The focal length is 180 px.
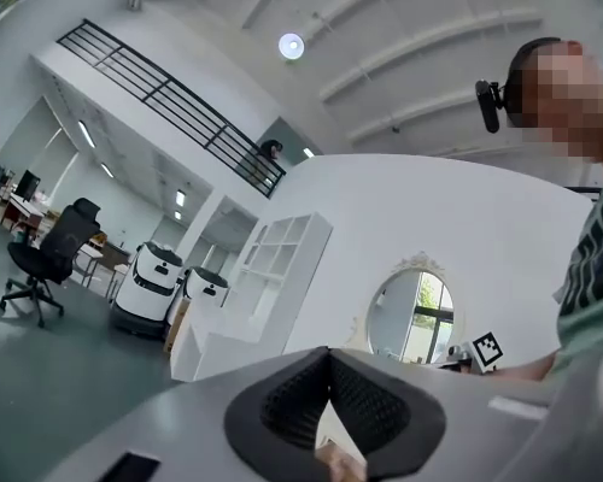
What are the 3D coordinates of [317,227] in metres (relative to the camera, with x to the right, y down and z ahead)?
(0.140, -0.122, 1.586)

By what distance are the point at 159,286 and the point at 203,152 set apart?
232.6 centimetres

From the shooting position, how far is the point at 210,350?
985 millimetres

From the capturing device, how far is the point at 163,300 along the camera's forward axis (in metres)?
1.90

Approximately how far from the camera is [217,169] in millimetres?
3079

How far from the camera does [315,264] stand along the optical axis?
1.55 metres

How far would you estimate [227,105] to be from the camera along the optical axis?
10.694 ft

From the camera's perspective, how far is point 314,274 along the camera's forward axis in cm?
153.7

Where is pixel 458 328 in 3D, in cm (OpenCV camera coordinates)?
(70.7, 38.7, 58.9)

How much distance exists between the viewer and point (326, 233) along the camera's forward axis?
1644 millimetres

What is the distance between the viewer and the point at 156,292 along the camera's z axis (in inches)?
72.08

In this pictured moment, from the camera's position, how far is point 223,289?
2.31 meters

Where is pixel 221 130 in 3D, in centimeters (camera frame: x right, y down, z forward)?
(-155.4, -211.7, 316.7)
